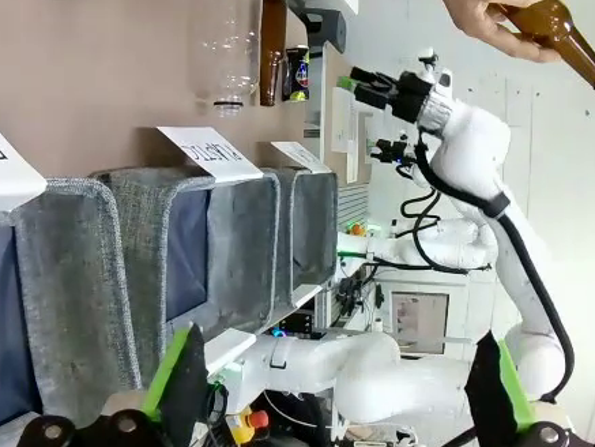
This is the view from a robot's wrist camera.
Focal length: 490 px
Prompt: delta depth the point at (342, 307) vs the point at (59, 314), in meters?
Response: approx. 1.900 m

Prompt: Which lies at the greater depth: the point at (322, 206) or the point at (302, 165)?
Response: the point at (322, 206)

Prompt: 5 m — is the point at (552, 90) closer than that to the camera? Answer yes or no.
Response: yes

Prompt: Kindly provide the distance between the point at (342, 307) and the point at (302, 165). (Unit: meters)
Response: approx. 1.542 m

Prompt: how far away is the point at (274, 161) from the camera in this shot
(Unit: meters)
Response: approx. 0.923 m

Prompt: I'm checking: the point at (89, 64) further than 0.32 m from the camera? Answer yes or no.
Response: yes

